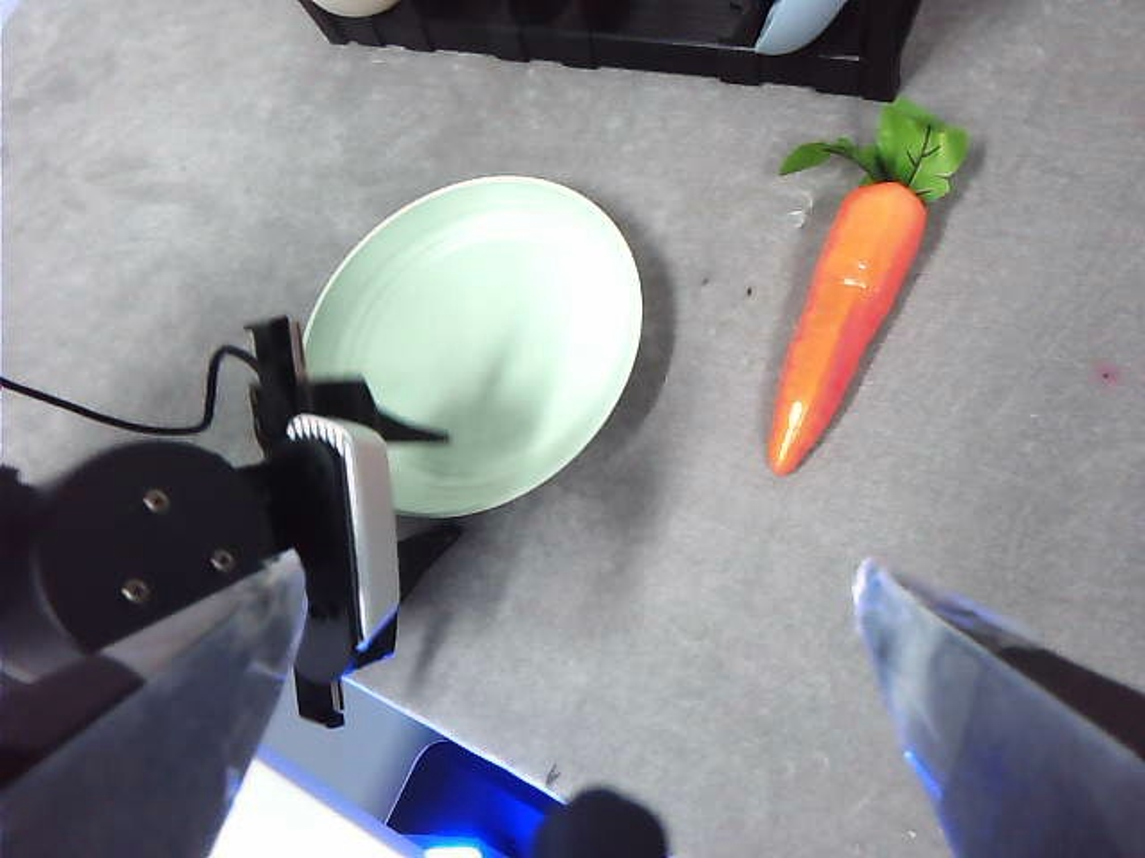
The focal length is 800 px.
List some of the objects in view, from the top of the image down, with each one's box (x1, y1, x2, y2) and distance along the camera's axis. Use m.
1. black dish rack: [299, 0, 921, 100], 0.408 m
2. orange toy carrot: [768, 98, 968, 475], 0.357 m
3. light green plate: [306, 177, 642, 517], 0.451 m

